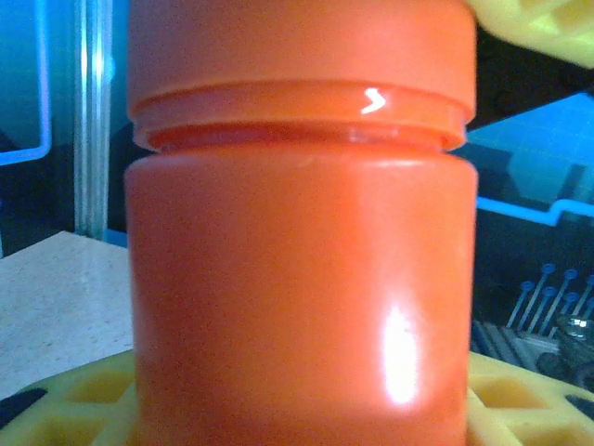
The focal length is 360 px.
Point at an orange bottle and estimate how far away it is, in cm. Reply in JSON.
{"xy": [302, 209], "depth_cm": 4.5}
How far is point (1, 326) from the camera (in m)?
0.410
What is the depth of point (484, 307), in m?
0.627
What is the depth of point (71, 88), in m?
0.577
